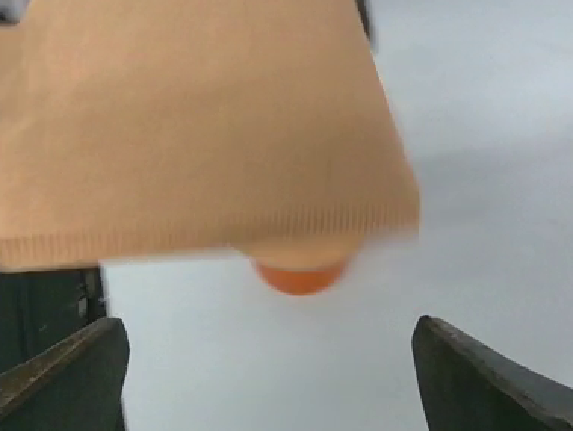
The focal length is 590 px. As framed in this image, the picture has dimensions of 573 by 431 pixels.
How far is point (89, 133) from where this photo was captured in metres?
0.13

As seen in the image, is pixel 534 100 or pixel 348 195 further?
pixel 534 100

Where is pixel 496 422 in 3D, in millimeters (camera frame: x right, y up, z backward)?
(35, -34, -95)

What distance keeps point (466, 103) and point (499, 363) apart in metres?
0.54

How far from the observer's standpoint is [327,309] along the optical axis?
53.1 cm

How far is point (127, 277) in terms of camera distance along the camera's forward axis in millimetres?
549

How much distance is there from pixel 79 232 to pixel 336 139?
6.6 cm

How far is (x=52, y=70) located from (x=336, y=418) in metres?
0.43

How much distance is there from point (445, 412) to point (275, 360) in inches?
15.83

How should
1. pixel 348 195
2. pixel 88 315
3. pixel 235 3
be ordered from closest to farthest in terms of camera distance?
1. pixel 235 3
2. pixel 348 195
3. pixel 88 315

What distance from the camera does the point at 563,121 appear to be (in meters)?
0.60

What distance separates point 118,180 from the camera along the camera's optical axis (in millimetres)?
136

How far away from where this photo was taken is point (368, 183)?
6.23 inches

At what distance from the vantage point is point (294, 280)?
51.9 centimetres

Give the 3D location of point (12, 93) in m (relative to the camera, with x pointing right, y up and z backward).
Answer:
(-0.057, 0.026, -0.124)

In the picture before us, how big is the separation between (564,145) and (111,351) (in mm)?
559

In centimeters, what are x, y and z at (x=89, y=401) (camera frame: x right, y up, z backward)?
(-4.1, -3.8, -11.8)

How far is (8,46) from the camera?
12.4 cm

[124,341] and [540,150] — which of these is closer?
[124,341]

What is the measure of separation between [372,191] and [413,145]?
0.45 metres

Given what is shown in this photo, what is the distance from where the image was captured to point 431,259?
0.55 m

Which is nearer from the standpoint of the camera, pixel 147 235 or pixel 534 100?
pixel 147 235

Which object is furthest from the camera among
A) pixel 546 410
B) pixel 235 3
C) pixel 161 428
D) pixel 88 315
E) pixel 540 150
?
pixel 540 150
